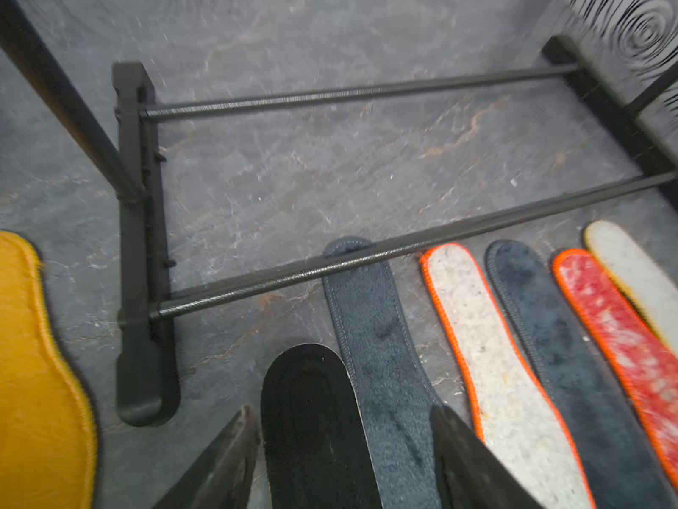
Q1. Between pixel column 465, row 440 and pixel column 54, row 360, what's closest to the camera?
A1. pixel column 465, row 440

Q2. Depth to pixel column 661, row 45, please. Measure in mm.
A2. 464

Q3. What depth does the camera see pixel column 394, row 486 at? Measure in mm.
A3. 190

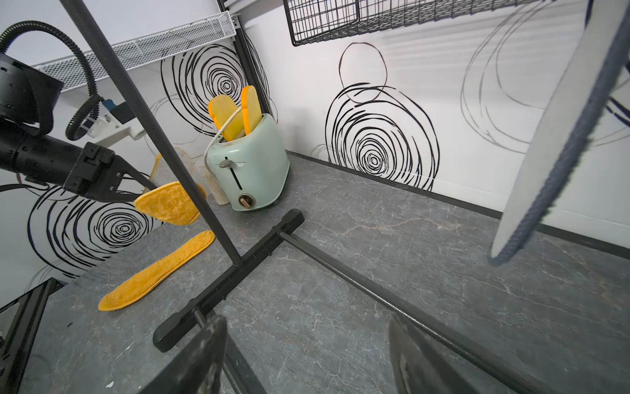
Q4. Between pixel column 400, row 339 and pixel column 355, row 311, what's closest to the camera?
A4. pixel column 400, row 339

Q5. Depth to pixel column 155, row 210, please. Measure in mm.
A5. 312

Q6. What depth does the camera see pixel column 548, row 313 at? Measure in mm.
A6. 246

